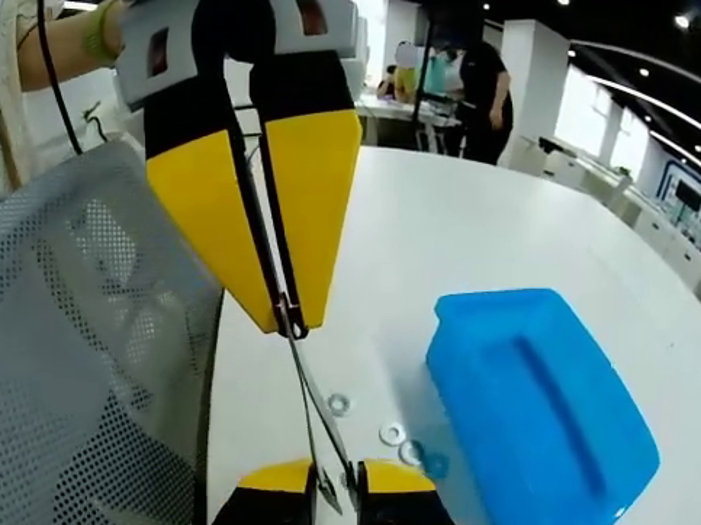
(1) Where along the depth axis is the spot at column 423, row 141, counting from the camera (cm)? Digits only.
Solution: 213.4
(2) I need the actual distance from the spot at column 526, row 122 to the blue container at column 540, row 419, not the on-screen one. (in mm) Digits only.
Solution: 3971
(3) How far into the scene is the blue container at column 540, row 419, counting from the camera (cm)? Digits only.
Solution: 16.6
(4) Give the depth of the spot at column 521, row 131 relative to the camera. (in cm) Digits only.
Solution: 310.0
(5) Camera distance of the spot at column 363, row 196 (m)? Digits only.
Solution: 0.439
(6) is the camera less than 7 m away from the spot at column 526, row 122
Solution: yes
